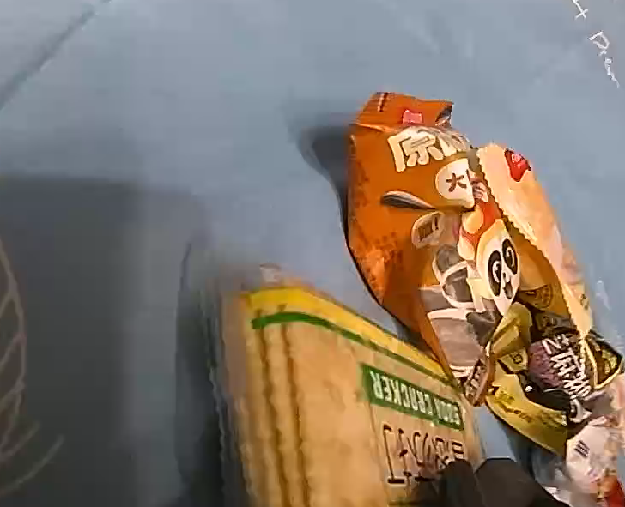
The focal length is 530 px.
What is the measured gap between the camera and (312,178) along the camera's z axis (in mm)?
164

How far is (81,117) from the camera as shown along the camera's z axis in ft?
0.35

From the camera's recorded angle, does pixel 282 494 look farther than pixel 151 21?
No

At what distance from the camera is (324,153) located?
0.17 meters

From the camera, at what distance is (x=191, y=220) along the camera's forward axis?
12.0 centimetres

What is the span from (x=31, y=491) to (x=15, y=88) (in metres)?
0.08

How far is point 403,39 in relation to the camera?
0.904 feet

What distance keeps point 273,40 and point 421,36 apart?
16.0cm

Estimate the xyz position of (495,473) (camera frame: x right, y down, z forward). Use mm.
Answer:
(52, 62, 134)

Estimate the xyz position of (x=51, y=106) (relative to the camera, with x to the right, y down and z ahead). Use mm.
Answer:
(-56, -33, 100)

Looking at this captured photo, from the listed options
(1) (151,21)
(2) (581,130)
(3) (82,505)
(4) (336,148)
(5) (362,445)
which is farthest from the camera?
(2) (581,130)

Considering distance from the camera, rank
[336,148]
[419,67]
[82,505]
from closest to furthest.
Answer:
[82,505] < [336,148] < [419,67]

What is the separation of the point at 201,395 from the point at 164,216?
0.04 m

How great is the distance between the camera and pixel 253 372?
0.10 meters

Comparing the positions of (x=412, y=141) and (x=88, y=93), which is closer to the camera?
(x=88, y=93)

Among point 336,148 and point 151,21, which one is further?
point 336,148

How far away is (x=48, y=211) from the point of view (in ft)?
0.30

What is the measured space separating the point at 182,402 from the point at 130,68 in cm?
8.2

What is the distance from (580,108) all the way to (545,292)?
32.6 centimetres

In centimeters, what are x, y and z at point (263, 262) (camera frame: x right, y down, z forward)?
(-1.2, 0.2, 13.3)

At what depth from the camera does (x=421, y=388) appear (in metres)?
0.13

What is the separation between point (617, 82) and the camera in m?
0.43

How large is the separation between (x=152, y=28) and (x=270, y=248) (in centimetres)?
7.0
